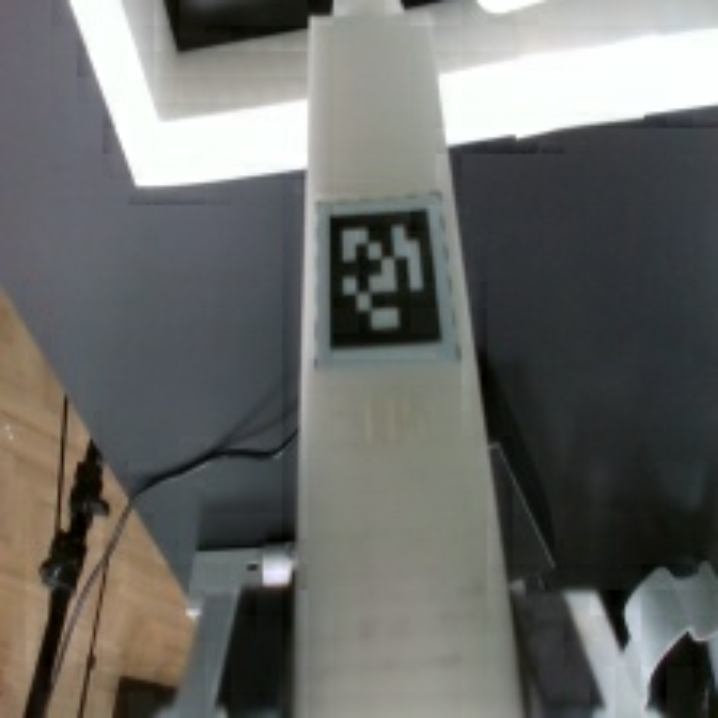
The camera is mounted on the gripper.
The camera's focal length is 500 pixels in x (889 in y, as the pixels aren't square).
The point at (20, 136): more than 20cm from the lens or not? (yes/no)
yes
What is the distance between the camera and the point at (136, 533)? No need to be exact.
~188cm
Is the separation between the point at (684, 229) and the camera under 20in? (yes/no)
yes
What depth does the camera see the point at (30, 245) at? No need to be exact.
~30cm
